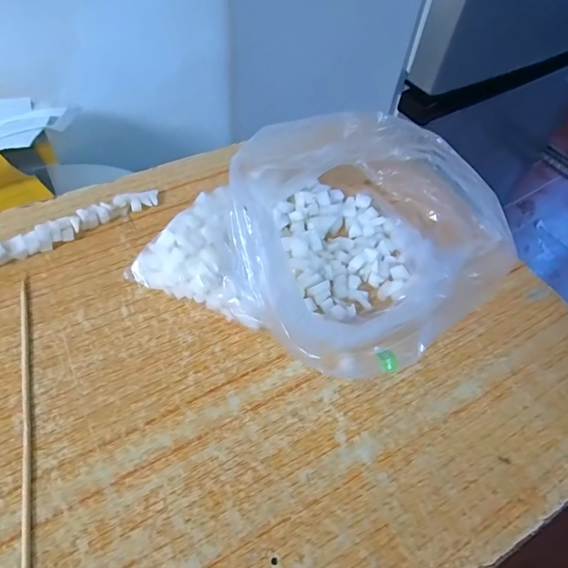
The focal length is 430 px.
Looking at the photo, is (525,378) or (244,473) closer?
(244,473)

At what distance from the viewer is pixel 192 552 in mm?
240

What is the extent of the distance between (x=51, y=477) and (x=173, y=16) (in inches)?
38.49

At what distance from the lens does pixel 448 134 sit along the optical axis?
1469 millimetres

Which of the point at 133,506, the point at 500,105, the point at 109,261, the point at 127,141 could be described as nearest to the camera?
the point at 133,506

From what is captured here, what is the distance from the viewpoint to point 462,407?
0.303 m

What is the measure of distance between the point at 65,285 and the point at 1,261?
50 mm

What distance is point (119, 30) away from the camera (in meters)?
0.932

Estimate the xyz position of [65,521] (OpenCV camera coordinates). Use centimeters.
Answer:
(-12.3, 13.4, 24.5)

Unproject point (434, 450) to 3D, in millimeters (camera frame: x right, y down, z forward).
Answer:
(98, 109, 284)

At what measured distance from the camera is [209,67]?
103.8 centimetres

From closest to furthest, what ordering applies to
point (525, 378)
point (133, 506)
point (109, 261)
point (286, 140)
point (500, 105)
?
point (133, 506) → point (286, 140) → point (525, 378) → point (109, 261) → point (500, 105)

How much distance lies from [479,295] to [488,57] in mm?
1115

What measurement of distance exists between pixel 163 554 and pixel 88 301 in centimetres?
18.1

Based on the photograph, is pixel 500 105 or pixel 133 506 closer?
pixel 133 506

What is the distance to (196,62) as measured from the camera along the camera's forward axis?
1.019 meters

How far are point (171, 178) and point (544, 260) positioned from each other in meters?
1.517

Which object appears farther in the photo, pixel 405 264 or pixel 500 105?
pixel 500 105

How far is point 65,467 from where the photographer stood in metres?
0.261

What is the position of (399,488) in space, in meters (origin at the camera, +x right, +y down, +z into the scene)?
(0.071, 0.126, 0.268)

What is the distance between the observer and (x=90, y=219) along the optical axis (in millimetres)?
360

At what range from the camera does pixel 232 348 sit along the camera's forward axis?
1.030 ft

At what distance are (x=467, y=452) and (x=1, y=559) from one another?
279 mm
